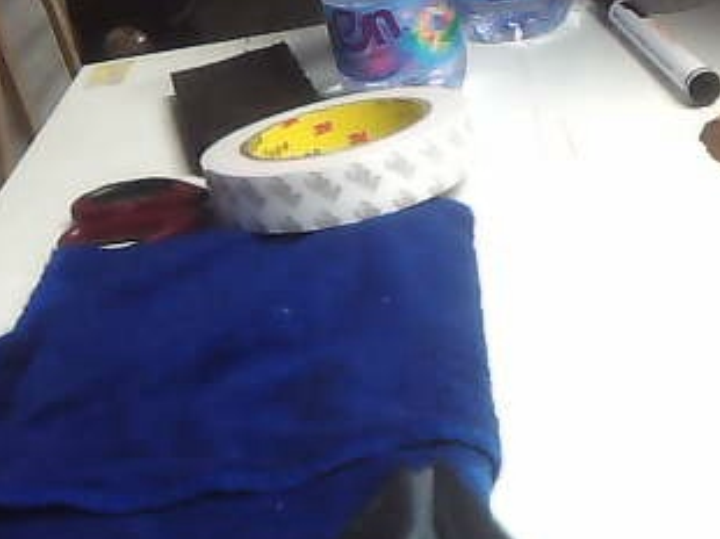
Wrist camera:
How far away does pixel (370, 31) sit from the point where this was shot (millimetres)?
514mm
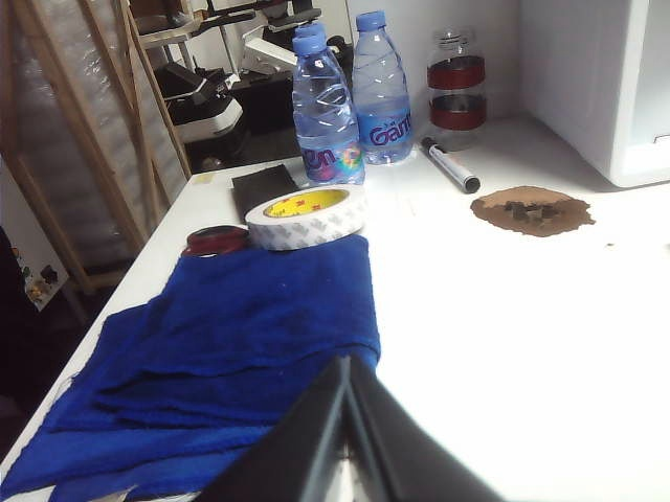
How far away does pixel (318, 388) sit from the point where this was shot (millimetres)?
82mm
